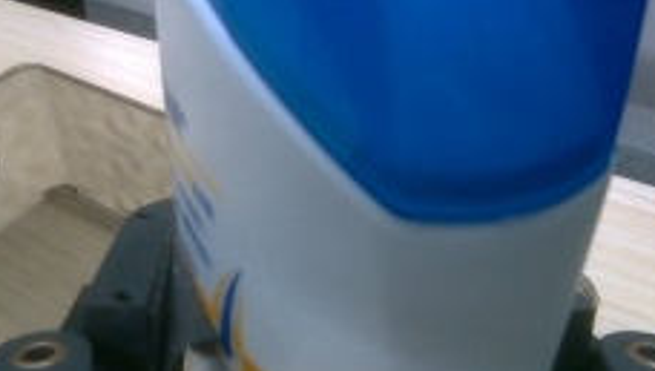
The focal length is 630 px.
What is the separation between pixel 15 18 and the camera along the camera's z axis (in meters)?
0.483

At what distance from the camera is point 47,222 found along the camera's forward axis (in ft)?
1.016

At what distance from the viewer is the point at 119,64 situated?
0.438 meters

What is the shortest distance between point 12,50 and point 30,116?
191mm

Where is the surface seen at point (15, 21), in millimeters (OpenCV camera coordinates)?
(-252, -133, 480)

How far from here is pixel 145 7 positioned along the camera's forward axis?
1.981 meters

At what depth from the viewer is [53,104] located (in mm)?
294

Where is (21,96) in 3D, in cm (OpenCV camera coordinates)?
(-14.6, -4.3, 28.4)

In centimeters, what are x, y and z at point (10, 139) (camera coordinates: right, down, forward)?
(-15.4, -2.3, 28.8)

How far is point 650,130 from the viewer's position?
1582 mm

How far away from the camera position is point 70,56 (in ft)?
1.458

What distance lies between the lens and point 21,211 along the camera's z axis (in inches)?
12.16

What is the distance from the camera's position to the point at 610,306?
11.79 inches
